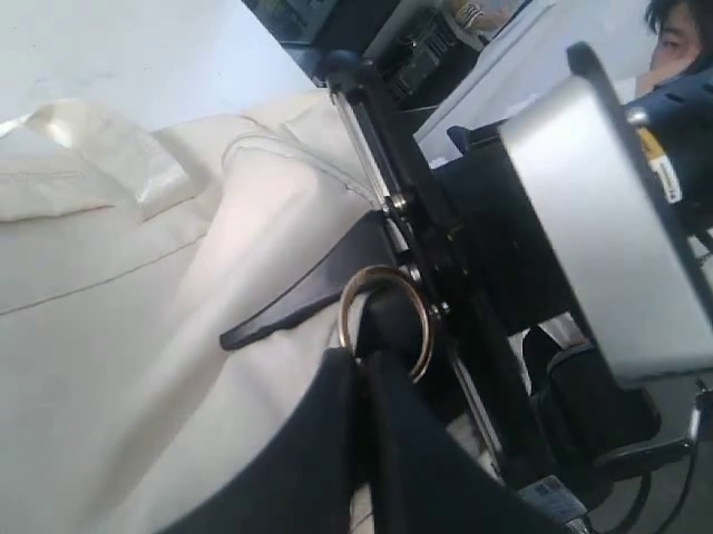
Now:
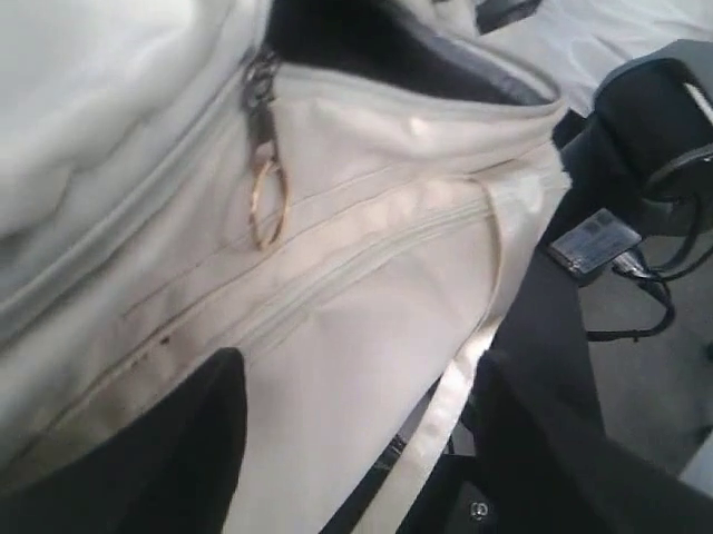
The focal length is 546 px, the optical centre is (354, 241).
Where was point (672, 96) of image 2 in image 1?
[614, 385]
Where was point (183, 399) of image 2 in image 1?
on the gripper
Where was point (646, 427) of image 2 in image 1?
out of view
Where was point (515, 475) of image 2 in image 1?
on the gripper
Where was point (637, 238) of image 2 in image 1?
[584, 509]
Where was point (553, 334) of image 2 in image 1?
out of view
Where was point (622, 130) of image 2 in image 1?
[570, 406]
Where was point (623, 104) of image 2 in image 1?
[573, 380]
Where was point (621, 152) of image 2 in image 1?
[569, 428]
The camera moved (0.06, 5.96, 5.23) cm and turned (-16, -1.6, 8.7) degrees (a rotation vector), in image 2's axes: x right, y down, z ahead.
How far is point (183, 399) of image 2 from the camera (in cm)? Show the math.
Same point in image 1: it moves with the camera, so can't triangulate
Estimated depth ≈ 9.3 cm
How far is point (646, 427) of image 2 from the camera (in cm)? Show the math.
Same point in image 1: out of view, so can't triangulate
Estimated depth ≈ 152.5 cm
